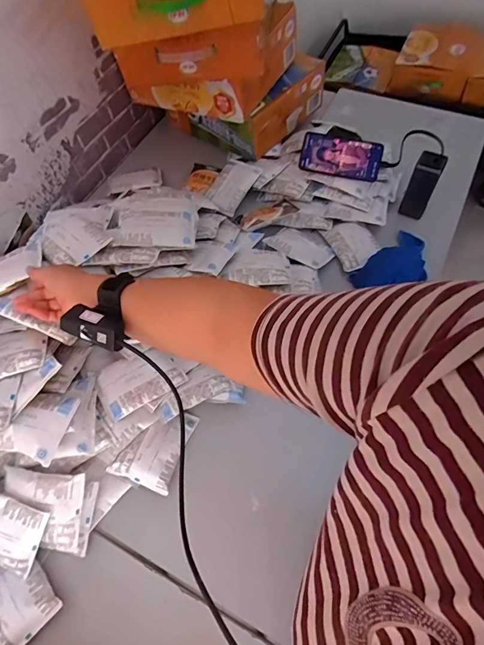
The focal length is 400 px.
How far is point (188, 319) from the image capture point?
0.408 metres

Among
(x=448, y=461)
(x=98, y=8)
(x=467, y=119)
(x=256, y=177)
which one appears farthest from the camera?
(x=467, y=119)

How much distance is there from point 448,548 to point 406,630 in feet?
0.169

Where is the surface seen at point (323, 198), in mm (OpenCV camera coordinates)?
(177, -268, 858)

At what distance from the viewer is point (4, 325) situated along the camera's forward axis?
0.614 meters

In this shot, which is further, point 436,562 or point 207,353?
point 207,353

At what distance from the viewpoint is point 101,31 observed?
634 mm

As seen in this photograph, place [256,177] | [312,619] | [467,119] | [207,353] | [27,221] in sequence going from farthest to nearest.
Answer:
1. [467,119]
2. [256,177]
3. [27,221]
4. [207,353]
5. [312,619]

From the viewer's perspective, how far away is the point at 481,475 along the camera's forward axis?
175 mm

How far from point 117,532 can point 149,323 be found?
1.186 ft

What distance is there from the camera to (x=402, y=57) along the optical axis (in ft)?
5.002

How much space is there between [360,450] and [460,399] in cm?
6.8

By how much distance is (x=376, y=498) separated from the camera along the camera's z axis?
0.734ft

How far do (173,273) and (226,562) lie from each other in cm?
45.9

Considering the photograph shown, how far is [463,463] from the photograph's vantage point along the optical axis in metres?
0.181

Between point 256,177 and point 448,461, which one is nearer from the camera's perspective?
point 448,461

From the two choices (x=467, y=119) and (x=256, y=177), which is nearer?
(x=256, y=177)

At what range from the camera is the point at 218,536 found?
1.940 ft

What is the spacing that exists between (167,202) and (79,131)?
330 mm

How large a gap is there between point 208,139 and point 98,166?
28.6 cm

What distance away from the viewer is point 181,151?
1256mm

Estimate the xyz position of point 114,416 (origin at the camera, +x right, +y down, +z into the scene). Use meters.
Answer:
(-0.196, 0.144, 0.609)

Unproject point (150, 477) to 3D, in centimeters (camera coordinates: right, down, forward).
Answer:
(-13.9, 23.4, 60.0)
